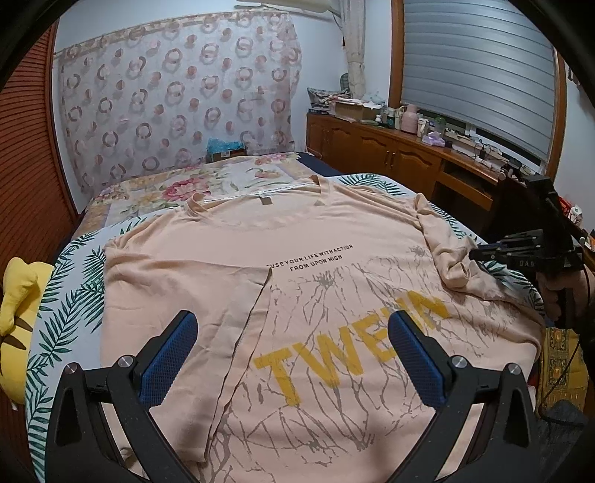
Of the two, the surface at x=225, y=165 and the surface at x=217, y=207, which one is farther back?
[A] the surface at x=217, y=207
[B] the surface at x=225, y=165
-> [B]
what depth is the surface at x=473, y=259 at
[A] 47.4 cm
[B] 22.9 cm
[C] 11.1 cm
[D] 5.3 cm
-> [B]
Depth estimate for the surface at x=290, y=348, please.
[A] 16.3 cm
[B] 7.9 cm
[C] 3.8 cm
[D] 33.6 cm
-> [A]
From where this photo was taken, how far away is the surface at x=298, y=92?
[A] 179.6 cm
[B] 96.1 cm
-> [A]
